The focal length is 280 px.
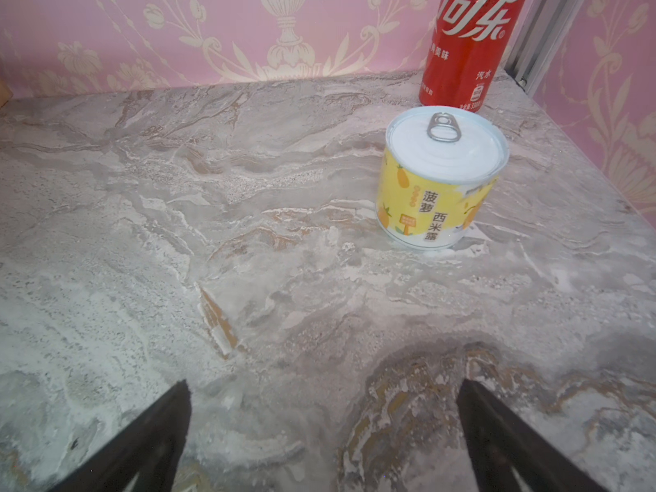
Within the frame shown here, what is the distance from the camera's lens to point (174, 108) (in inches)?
12.74

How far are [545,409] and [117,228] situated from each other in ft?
1.02

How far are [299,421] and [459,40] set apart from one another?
298 mm

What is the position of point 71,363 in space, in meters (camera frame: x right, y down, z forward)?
(-0.156, 0.066, 0.164)

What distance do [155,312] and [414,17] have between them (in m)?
0.42

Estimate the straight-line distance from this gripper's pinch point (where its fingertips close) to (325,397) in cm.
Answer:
6.4

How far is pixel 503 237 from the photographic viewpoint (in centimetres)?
21.0

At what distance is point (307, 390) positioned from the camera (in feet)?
0.51

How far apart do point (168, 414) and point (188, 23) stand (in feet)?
1.35

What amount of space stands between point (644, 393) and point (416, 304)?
12.1 cm

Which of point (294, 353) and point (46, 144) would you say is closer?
point (294, 353)

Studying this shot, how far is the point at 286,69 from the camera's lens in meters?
0.38

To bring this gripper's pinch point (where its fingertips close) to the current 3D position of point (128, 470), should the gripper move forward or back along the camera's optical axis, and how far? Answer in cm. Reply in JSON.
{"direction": "back", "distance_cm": 2.7}

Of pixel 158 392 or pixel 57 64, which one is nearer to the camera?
pixel 158 392

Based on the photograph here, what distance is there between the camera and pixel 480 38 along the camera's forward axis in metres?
0.23

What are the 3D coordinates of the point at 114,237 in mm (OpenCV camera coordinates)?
(-172, -7, 217)

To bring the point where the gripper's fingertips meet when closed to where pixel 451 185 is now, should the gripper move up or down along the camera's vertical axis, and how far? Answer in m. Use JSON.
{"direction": "up", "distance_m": 0.082}

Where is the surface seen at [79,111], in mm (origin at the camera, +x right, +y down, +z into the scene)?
(-302, -152, 326)

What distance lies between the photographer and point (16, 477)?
135 mm

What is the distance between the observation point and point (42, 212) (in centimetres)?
23.4

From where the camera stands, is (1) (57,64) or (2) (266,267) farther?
(1) (57,64)

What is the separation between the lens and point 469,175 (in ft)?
0.53

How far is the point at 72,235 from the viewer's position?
219 mm

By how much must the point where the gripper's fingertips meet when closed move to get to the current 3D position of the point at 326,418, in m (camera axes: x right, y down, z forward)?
(0.000, 0.036, 0.052)

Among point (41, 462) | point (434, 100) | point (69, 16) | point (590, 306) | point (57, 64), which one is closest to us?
point (41, 462)

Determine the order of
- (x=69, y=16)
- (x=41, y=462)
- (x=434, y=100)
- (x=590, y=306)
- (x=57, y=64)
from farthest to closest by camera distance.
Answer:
(x=57, y=64) → (x=69, y=16) → (x=434, y=100) → (x=590, y=306) → (x=41, y=462)

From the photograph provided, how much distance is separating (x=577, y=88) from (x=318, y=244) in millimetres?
374
